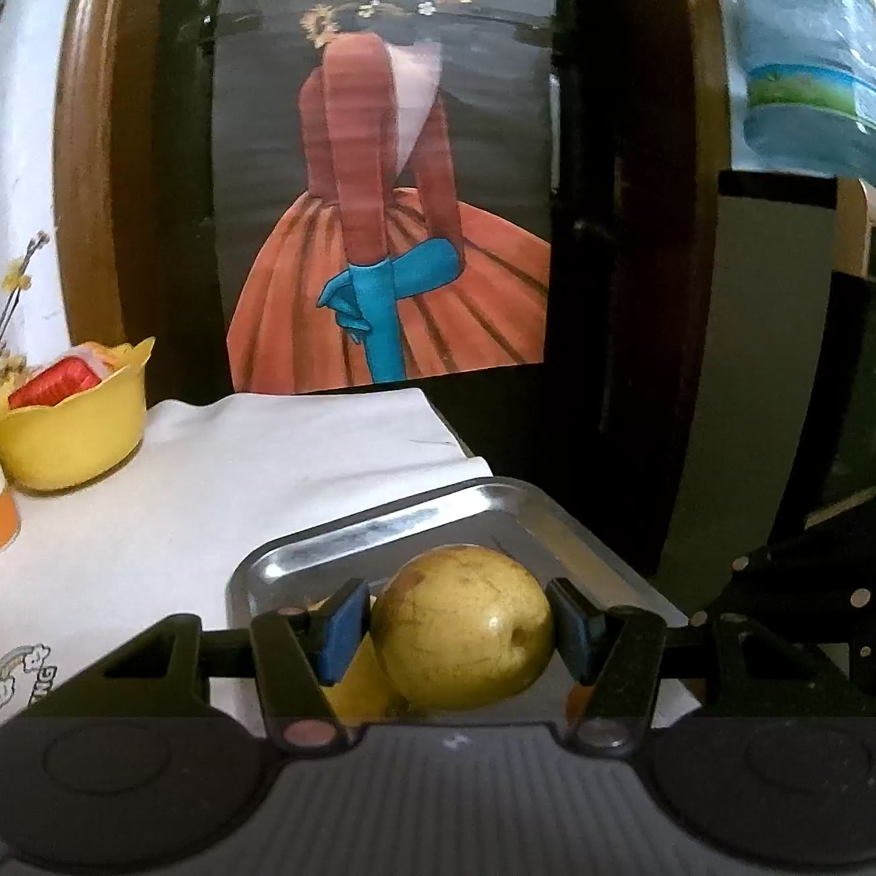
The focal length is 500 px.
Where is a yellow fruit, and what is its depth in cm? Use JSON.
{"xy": [461, 628], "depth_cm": 12.5}
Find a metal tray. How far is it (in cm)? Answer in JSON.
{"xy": [506, 515], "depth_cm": 32.9}
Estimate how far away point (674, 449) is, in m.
0.841
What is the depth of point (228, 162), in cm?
60.5
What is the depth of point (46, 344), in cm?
44.8
